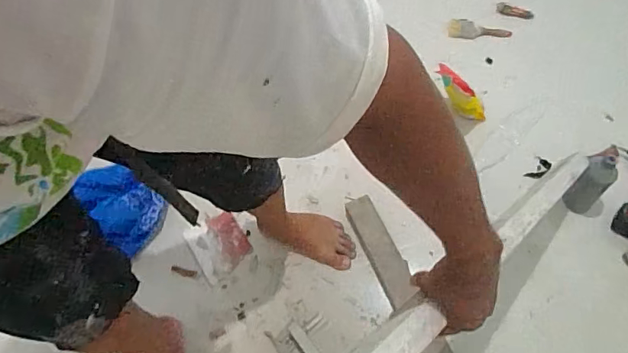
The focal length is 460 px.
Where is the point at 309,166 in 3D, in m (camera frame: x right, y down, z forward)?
(-0.008, -0.031, 1.272)

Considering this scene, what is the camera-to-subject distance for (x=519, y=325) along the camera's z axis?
3.378 feet

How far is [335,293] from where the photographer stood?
1112mm

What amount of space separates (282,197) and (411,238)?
0.350m

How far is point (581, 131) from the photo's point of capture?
1.195m

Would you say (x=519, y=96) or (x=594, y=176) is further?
(x=519, y=96)

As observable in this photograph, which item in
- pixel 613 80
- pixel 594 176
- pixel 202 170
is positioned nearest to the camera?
pixel 202 170

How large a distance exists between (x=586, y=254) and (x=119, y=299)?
1.023 metres

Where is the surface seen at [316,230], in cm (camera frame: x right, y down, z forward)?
(1.2, 13.3, 117.9)

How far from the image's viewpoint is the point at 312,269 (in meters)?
1.150

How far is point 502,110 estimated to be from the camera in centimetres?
126.4

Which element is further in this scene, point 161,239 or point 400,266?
point 161,239

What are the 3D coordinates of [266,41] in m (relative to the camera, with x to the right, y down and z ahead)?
(-0.020, -0.059, 0.198)

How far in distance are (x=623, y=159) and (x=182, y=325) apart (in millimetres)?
1179

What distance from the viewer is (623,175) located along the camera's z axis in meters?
1.108

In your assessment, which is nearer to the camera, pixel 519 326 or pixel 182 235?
pixel 519 326

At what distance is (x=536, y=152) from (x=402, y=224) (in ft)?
1.394

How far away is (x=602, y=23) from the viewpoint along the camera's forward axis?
4.516 ft

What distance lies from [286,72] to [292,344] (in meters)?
0.954

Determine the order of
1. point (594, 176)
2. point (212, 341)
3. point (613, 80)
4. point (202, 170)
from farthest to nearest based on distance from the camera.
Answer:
point (613, 80), point (212, 341), point (594, 176), point (202, 170)

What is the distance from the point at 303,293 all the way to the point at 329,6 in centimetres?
96.8

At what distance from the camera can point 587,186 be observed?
989 millimetres

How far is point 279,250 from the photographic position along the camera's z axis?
46.56 inches
